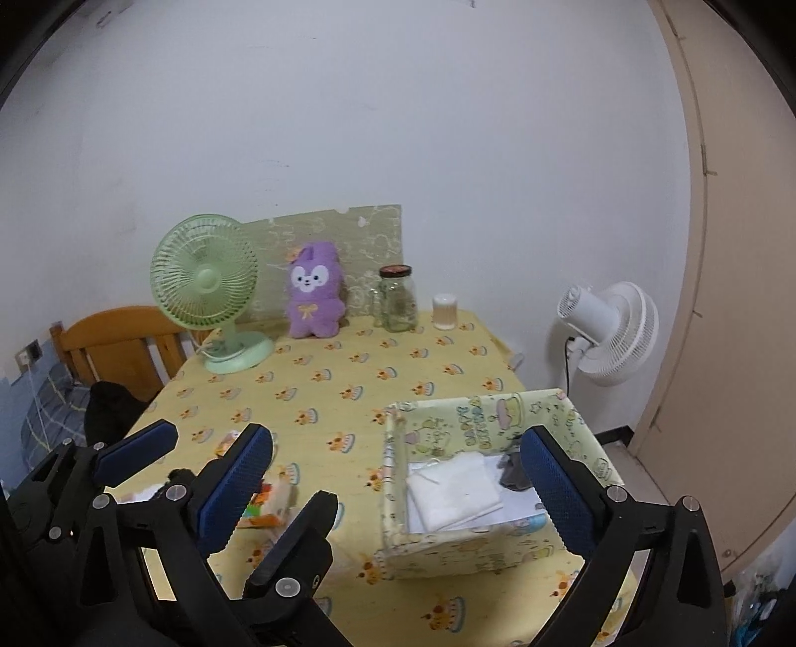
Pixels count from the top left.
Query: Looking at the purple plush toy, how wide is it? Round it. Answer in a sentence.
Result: It's about 5in across.
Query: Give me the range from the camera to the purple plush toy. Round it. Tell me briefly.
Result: Close to 26in.
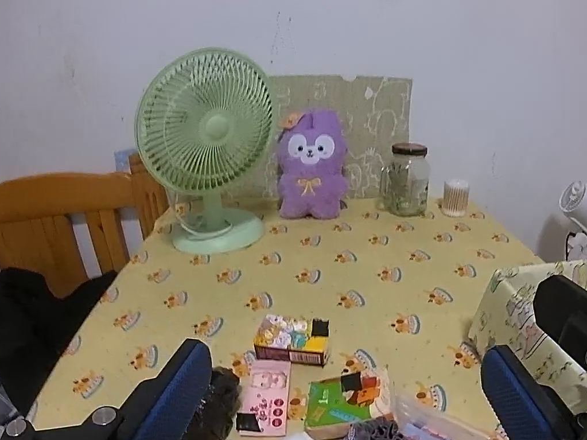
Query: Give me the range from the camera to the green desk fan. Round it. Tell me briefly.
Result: Close to 17in.
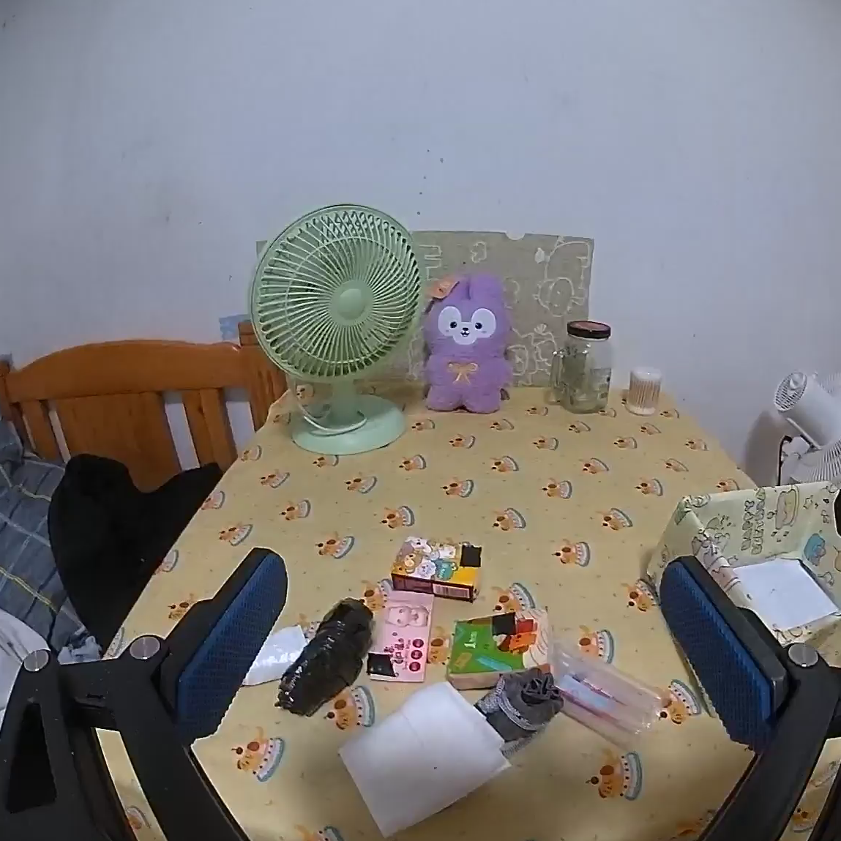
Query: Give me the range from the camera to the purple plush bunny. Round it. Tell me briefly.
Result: Close to 27in.
